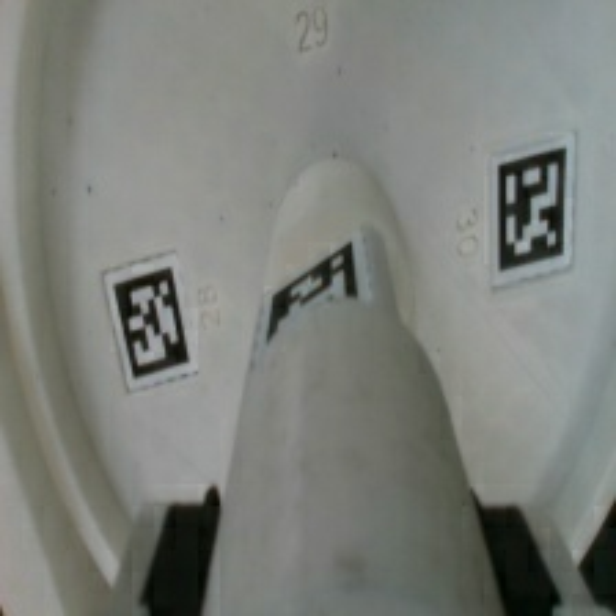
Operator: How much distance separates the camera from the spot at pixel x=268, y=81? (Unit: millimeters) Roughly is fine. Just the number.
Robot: 131
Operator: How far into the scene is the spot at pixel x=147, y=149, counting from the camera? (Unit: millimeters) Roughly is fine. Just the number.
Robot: 136
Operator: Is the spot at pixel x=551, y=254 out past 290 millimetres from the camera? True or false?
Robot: false
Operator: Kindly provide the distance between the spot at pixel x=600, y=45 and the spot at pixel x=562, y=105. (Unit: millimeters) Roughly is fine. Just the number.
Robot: 14
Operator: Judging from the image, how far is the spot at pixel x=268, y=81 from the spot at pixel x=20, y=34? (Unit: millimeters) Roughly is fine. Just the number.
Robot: 67
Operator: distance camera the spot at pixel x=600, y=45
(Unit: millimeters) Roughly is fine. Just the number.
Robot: 127
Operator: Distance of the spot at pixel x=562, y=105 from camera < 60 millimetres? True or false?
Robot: false
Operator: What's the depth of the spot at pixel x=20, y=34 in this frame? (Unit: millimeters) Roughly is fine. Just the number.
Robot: 116
